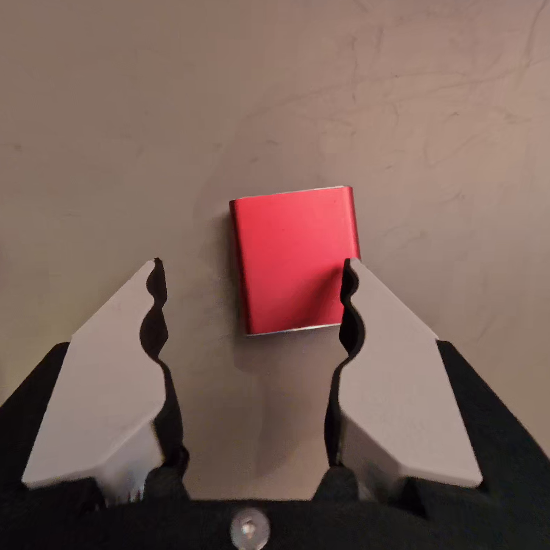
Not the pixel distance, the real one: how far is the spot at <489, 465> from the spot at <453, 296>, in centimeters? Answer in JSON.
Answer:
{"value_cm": 13.7}
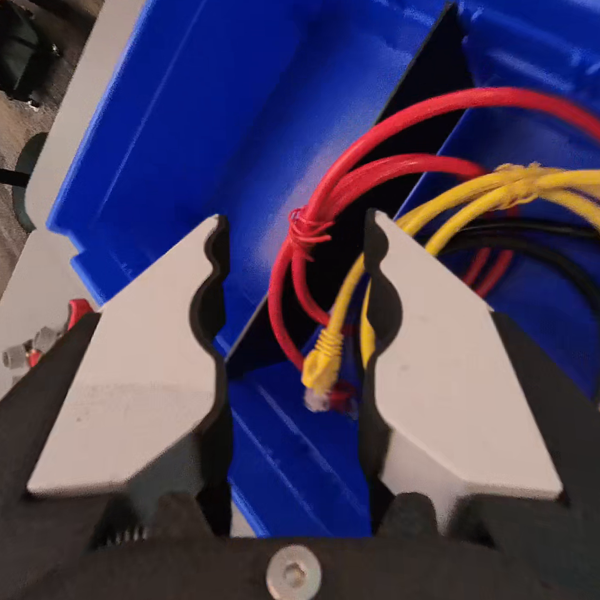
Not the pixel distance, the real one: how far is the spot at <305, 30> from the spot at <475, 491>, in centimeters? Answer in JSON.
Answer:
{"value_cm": 29.6}
